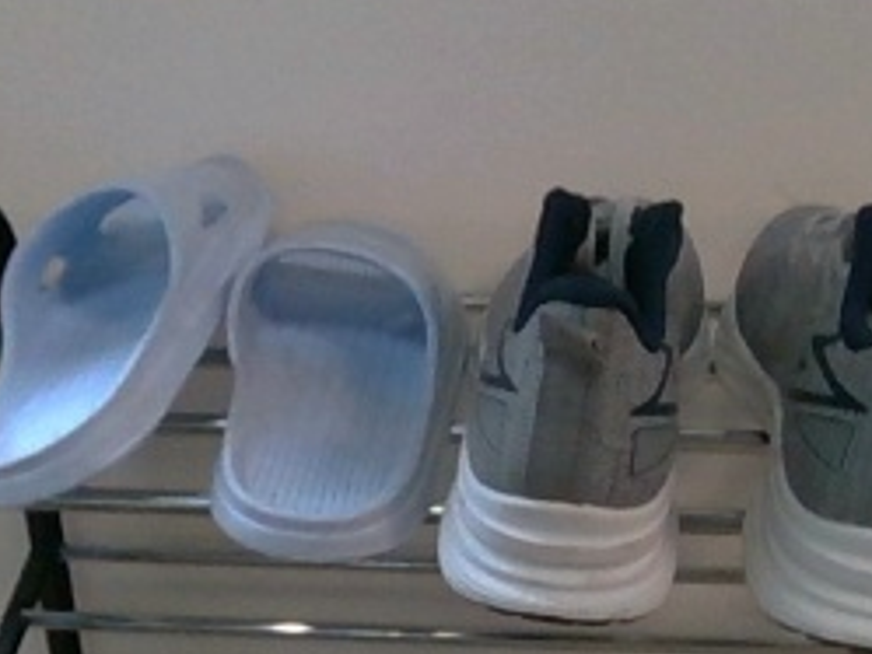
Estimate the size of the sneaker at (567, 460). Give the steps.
Actual size ~ 14.6 cm
Edge pixels: (550, 617), (597, 200)
Apparent size = sqrt((597 - 550)**2 + (617 - 200)**2) = 420 px
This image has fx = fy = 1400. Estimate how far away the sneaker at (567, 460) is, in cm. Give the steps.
Depth = focal length * actual size / apparent size = 1400 * 14.6 / 420 = 48.7 cm
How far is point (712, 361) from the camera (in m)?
0.59
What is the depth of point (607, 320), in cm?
45.2
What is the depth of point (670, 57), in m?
0.58
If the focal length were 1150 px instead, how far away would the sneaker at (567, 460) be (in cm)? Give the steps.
Depth = focal length * actual size / apparent size = 1150 * 14.6 / 420 = 40.0 cm
